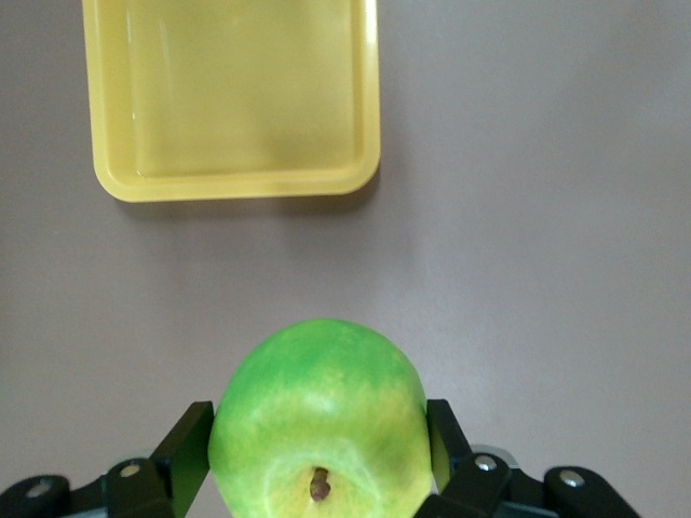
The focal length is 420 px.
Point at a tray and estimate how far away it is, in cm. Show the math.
Pixel: (221, 97)
Opposite edges: (90, 101), (378, 94)
Span in pixels = sqrt((378 - 90)^2 + (101 - 94)^2) = 288 px
Actual span ≈ 26.1 cm
Distance from the camera = focal length * actual span / span in pixels = 420 * 26.1 / 288 = 38.1 cm
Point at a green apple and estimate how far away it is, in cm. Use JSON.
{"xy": [320, 428], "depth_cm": 11.8}
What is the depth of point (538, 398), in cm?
37.6
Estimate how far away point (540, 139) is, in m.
0.362
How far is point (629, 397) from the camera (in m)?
0.366
